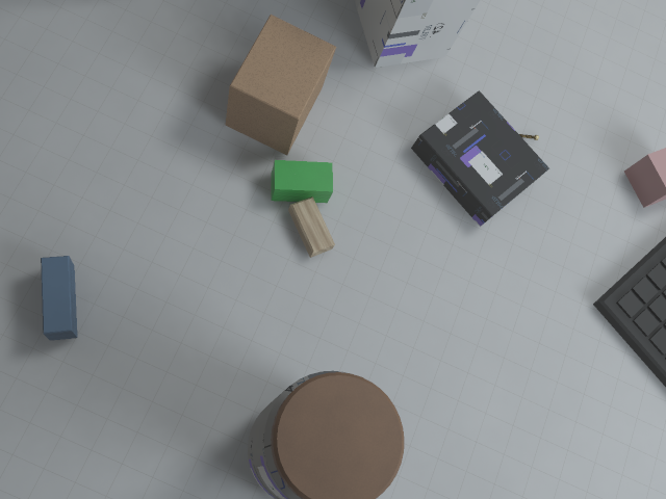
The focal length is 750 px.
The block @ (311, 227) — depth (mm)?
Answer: 585
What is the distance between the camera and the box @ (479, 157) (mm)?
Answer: 616
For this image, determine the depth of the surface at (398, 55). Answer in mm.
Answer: 642
